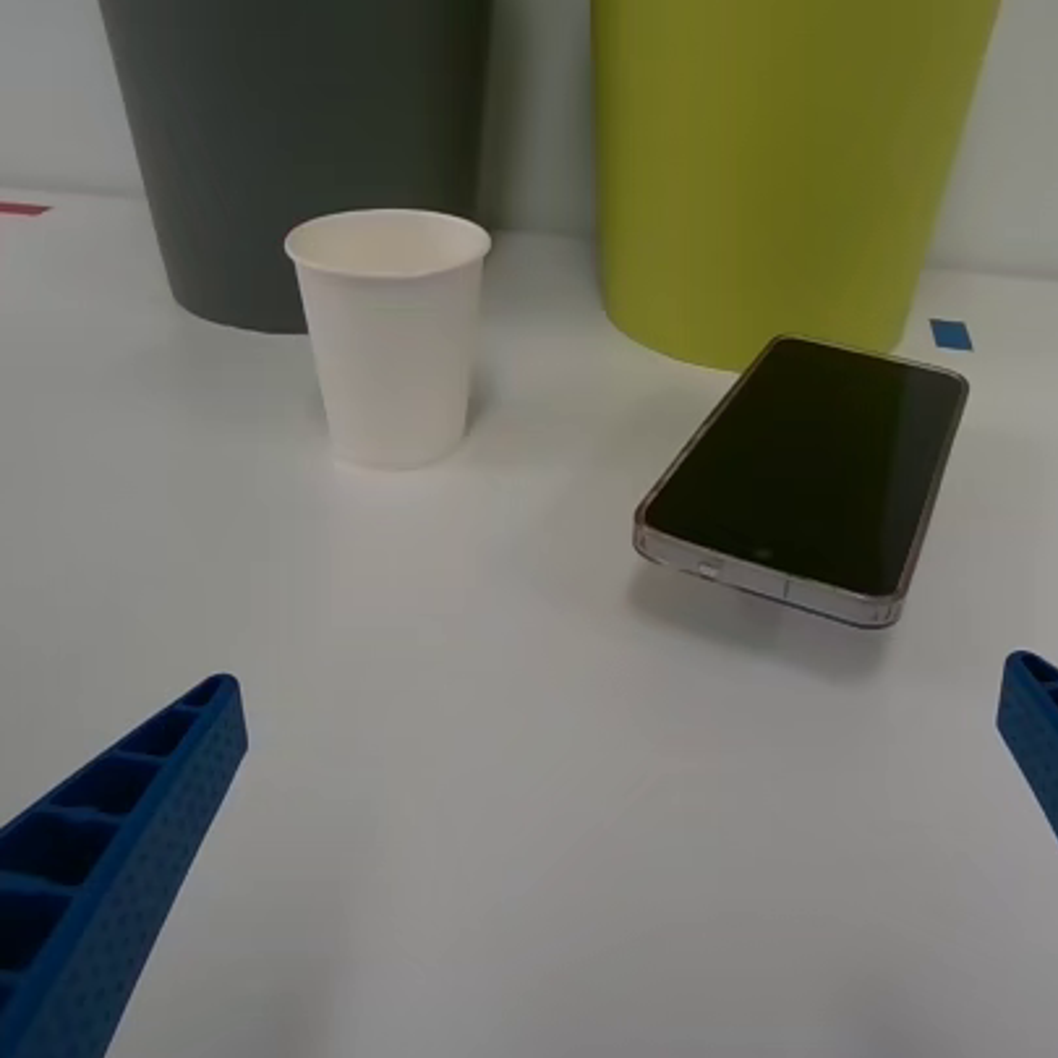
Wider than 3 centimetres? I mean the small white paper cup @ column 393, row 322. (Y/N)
Y
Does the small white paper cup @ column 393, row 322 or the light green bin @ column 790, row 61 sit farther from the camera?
The light green bin.
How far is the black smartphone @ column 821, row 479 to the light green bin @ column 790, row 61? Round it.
It's about 18 centimetres.
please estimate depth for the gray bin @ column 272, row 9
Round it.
The camera is 40 centimetres from the gray bin @ column 272, row 9.
